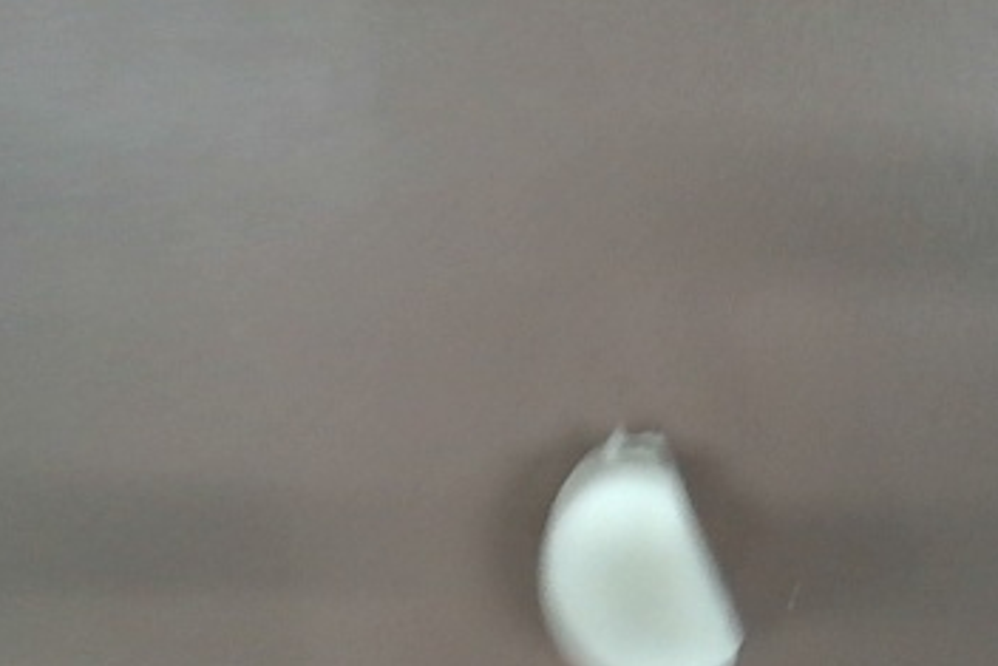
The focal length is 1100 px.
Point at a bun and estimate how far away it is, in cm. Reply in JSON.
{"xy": [642, 573], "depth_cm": 28.1}
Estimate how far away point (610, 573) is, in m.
0.281
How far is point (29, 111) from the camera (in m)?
0.281
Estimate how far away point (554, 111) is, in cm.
28.0
